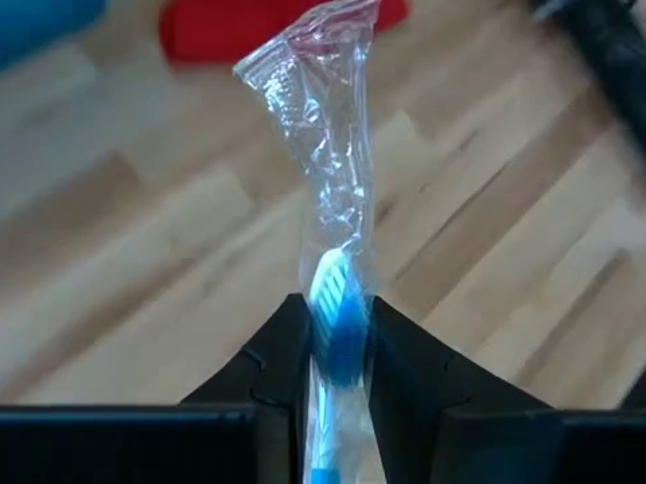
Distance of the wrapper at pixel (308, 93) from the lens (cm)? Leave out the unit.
12
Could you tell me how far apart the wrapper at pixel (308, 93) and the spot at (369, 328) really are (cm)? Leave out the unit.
7
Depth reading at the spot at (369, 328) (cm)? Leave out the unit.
9
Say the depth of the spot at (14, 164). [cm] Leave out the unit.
23
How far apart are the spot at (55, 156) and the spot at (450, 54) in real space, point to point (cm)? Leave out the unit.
31
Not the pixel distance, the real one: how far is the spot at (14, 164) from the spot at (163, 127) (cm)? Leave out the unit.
9
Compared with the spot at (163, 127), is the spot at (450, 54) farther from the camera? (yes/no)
Yes.
